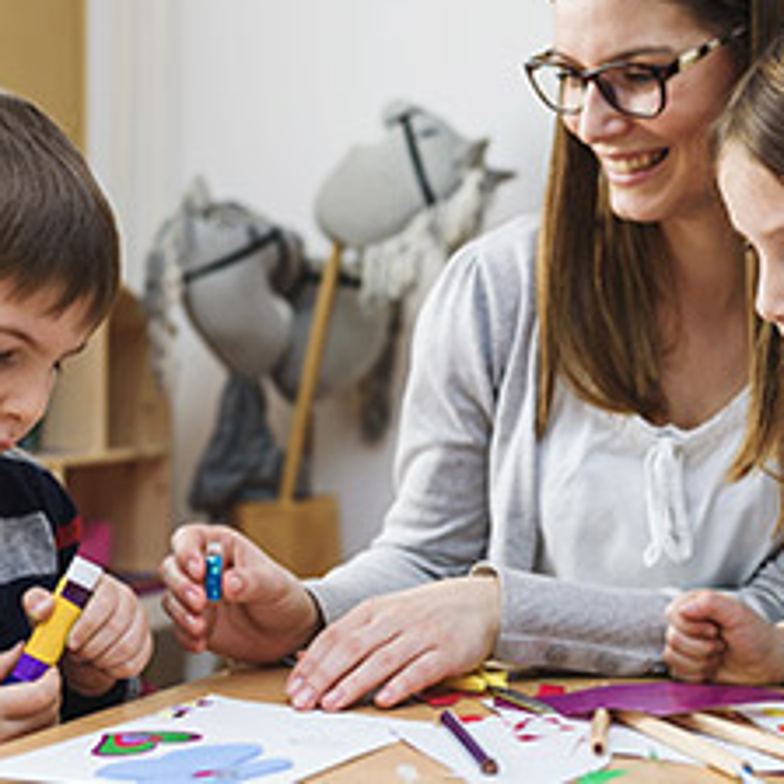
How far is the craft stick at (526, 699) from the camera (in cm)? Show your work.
Opposite edges: (488, 687), (555, 713)
Actual span ≈ 5.0 cm
Apparent span = √((555 - 488)² + (713 - 687)²) = 72 px
Focal length ≈ 1540 px
Depth = focal length × actual span / apparent span = 1540 × 5.0 / 72 = 106.9 cm
